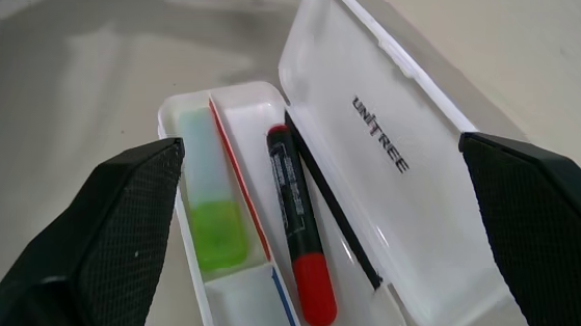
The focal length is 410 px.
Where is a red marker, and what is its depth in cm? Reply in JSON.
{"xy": [308, 257], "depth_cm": 21.5}
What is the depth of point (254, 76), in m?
0.34
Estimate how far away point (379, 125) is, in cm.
22.3
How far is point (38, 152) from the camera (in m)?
0.27
